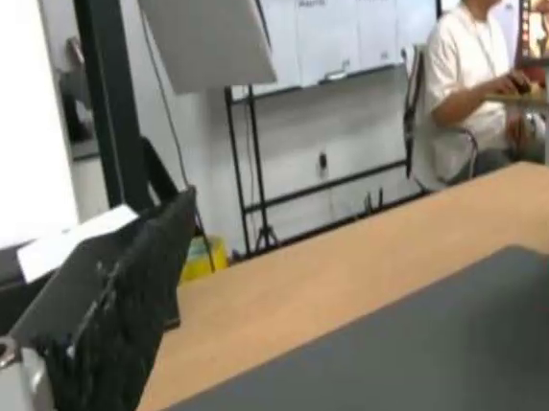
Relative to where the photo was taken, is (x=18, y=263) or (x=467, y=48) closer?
(x=18, y=263)

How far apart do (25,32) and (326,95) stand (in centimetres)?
270.5

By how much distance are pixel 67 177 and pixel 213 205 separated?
241.0 cm

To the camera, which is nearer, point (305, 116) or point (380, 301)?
point (380, 301)

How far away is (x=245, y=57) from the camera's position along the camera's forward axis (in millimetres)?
1755

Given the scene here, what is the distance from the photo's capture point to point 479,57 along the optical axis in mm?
1994

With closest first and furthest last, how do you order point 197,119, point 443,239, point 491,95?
point 443,239
point 491,95
point 197,119

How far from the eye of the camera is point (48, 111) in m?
0.637

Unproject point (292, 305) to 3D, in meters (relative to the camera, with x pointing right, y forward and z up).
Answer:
(0.025, 0.598, -0.096)

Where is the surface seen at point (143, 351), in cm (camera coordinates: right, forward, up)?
(-2.8, 10.7, -2.4)

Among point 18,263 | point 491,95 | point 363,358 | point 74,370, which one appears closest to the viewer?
point 74,370

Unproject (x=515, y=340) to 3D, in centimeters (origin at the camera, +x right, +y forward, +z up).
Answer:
(25.1, 45.0, -10.5)

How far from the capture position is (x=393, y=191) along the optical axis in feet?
11.335

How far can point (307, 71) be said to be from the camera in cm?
293.6

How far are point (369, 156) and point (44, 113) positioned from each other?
9.680ft

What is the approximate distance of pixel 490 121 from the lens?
1.857 meters

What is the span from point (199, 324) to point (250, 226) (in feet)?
8.237

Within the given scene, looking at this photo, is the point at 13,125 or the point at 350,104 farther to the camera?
the point at 350,104

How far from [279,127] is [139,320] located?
9.914 ft

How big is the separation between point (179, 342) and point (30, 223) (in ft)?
0.780

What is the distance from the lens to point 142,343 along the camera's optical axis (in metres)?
0.107

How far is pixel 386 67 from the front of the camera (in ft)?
10.324

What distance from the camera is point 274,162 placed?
311.8 cm
